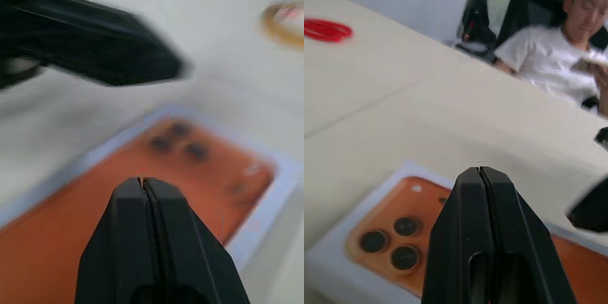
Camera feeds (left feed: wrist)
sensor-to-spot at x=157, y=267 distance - 2.5 in
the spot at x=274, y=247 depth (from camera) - 7.0 in
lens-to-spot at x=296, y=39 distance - 14.2 in
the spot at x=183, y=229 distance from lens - 2.7 in
